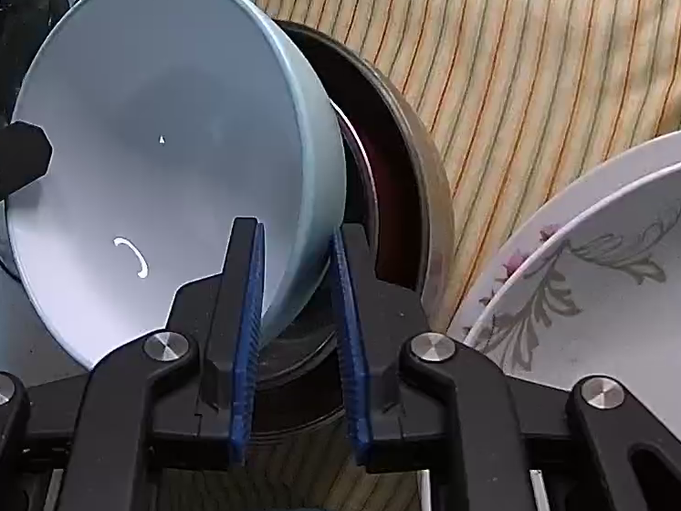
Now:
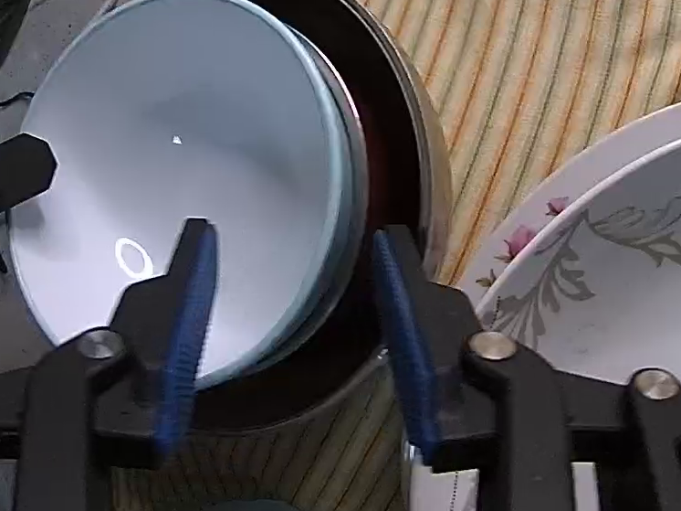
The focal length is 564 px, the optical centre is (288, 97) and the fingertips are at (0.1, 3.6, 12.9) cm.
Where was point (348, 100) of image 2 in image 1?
[351, 131]
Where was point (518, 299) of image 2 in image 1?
[512, 316]
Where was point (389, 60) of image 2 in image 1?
[383, 99]
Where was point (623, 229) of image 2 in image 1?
[604, 253]
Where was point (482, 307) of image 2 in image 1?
[479, 323]
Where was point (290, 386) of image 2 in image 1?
[314, 394]
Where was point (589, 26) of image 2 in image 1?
[579, 66]
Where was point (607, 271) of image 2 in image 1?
[592, 290]
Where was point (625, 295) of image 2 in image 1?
[609, 312]
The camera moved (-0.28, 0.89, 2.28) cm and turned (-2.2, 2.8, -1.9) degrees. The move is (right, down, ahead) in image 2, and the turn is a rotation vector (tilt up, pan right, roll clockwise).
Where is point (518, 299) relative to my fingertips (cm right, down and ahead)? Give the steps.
In image 1: (512, 316)
Lens distortion: significant, but it mostly cancels in the depth
Without the rotation = (512, 316) rotated by (2.2, -2.8, 1.9) degrees = (471, 294)
Parallax in x = 471 - 518 = -47 px
Pixels from centre = 471 - 288 = 183 px
Depth = (focal length × move right - pixels from centre × move ahead) / parallax = (564 × (-0.28) - 183 × 2.28) / (-47) = (-157.92 - 417.24) / (-47) = -575.16 / (-47) = 12.2 cm
Right of the camera ≈ 5.6 cm
Down from the camera ≈ 4.9 cm
From the fingertips = (right, down, depth) - fingertips = (5.6, 4.9, 12.2) - (0.1, 3.6, 12.9) = (5.5, 1.3, -0.7) cm
Between the fingers? no
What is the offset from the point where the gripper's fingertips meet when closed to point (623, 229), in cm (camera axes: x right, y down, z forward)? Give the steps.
In image 1: (604, 253)
Lens distortion: significant, but it mostly cancels in the depth
Without the rotation = (604, 253) rotated by (2.2, -2.8, 1.9) degrees = (561, 236)
Parallax in x = 561 - 623 = -62 px
Pixels from centre = 561 - 288 = 273 px
Depth = (focal length × move right - pixels from centre × move ahead) / parallax = (564 × (-0.28) - 273 × 2.28) / (-62) = (-157.92 - 622.44) / (-62) = -780.36 / (-62) = 12.6 cm
Right of the camera ≈ 8.8 cm
Down from the camera ≈ 3.5 cm
From the fingertips = (right, down, depth) - fingertips = (8.8, 3.5, 12.6) - (0.1, 3.6, 12.9) = (8.7, -0.1, -0.3) cm
Between the fingers? no
